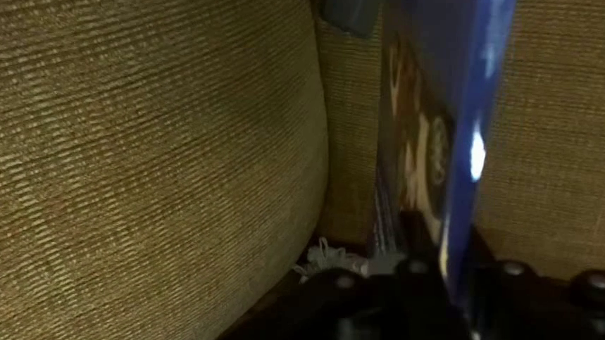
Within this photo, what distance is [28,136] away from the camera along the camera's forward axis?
255 millimetres

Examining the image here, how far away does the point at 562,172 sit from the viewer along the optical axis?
40.8 cm

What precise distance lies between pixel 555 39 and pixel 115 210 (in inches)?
12.38

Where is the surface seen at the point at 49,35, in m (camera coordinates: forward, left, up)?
(0.252, 0.117, 0.062)

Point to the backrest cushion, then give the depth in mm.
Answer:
(94,147), 280 mm

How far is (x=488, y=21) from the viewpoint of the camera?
0.10 m

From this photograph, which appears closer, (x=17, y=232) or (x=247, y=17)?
(x=17, y=232)

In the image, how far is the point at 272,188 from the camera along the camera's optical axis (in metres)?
0.41

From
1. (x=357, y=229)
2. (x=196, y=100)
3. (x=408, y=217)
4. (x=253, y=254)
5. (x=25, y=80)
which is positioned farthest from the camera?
(x=357, y=229)

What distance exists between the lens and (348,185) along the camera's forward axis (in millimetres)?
511

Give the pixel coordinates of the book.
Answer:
[432,62]

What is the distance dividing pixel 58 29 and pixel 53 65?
1.7cm

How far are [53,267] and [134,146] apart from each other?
0.08m

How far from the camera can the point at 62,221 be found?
27.6cm

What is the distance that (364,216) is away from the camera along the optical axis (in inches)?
20.59

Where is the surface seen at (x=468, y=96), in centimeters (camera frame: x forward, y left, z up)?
(11.0, -3.6, 1.6)

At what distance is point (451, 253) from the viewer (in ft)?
0.44

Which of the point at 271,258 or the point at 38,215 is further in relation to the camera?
the point at 271,258

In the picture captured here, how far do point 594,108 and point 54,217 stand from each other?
364 millimetres
